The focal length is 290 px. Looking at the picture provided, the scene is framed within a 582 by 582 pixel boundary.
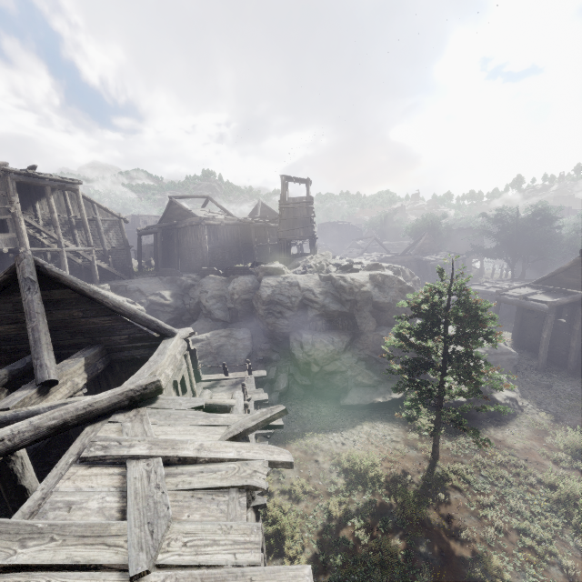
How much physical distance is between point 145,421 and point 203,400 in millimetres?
1283

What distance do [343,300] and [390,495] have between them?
10.6 metres

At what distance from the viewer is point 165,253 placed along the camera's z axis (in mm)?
34250

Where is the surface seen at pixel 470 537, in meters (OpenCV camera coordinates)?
(5.52, 7.59, 8.95)

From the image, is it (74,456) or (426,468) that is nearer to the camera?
(74,456)

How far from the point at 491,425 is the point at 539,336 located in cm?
1201

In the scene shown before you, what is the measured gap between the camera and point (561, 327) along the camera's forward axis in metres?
20.0

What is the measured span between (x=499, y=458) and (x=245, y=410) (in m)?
10.6

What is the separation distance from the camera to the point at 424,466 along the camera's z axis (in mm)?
11719

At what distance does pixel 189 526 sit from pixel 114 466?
1675 millimetres

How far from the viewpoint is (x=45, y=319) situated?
324 inches

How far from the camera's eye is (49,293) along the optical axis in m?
9.77

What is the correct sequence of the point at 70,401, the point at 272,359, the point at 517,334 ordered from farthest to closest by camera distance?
the point at 517,334
the point at 272,359
the point at 70,401

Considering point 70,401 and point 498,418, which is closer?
point 70,401

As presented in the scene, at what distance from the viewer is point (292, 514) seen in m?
9.77

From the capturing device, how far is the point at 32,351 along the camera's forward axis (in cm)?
754

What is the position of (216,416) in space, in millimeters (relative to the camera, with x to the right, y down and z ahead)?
(-1520, 2583, 5969)

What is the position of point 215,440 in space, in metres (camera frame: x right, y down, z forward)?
(-1.36, 2.70, 5.26)

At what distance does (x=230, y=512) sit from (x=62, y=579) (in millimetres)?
1780

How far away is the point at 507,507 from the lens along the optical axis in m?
9.87

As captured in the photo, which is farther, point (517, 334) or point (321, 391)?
point (517, 334)

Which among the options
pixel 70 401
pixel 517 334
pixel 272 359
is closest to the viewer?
pixel 70 401

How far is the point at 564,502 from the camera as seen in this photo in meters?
9.83
